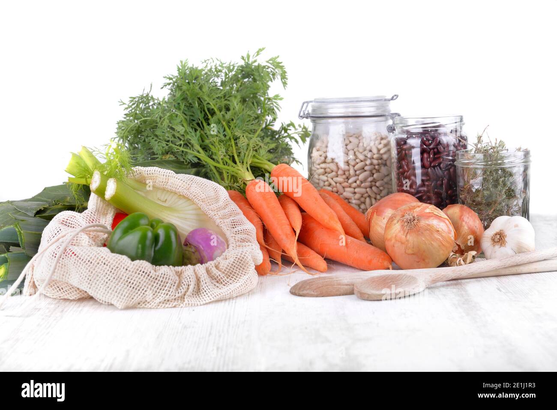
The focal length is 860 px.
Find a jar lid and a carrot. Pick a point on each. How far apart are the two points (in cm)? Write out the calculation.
Jar lid: pixel (345, 107), depth ~ 120.7 cm
Carrot: pixel (341, 252), depth ~ 108.5 cm
Offset in the image plane ~ 19.7 cm
Depth offset = 120.7 - 108.5 = 12.2 cm
Distance = sqrt(offset in the image plane**2 + depth offset**2) = sqrt(19.7**2 + 12.2**2) = 23.2 cm
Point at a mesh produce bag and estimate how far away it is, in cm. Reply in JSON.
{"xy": [144, 276], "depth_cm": 94.1}
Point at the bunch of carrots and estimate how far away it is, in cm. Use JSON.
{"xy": [305, 224], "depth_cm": 114.9}
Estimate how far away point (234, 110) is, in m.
1.233
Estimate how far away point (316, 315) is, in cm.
91.6
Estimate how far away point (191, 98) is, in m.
1.236
